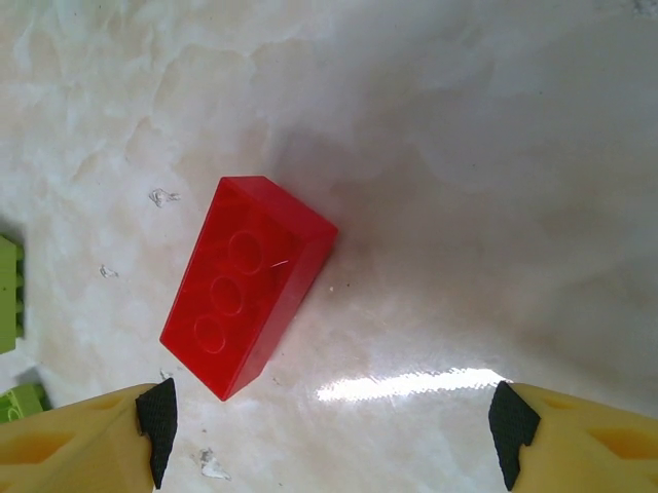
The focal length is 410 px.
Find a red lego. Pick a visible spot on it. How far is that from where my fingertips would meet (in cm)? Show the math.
Where the fingertips would meet: pixel (331, 403), depth ≈ 9.3 cm
Red lego: pixel (247, 298), depth ≈ 11.8 cm
Ahead = object depth - fingertip depth = 11.8 - 9.3 = 2.5 cm
Right of the fingertips ≈ -2.5 cm
Down from the fingertips ≈ -2.1 cm
Distance = √(ahead² + right² + down²) = √(2.5² + (-2.5)² + (-2.1)²) = 4.1 cm
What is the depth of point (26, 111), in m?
0.188
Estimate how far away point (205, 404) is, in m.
0.167
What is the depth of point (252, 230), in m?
0.112
